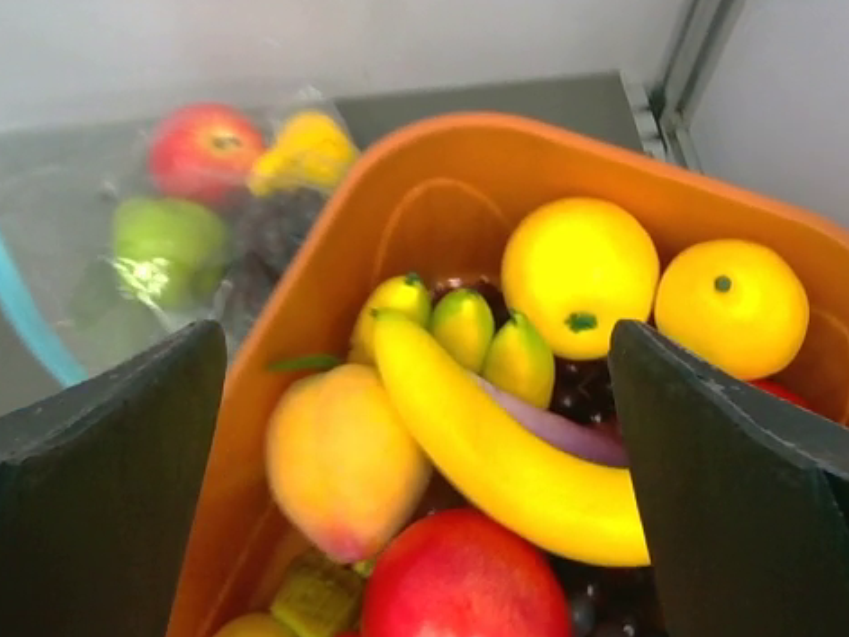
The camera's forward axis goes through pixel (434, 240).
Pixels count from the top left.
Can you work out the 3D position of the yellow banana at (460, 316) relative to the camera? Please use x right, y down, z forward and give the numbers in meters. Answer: 0.012, 0.034, 0.319
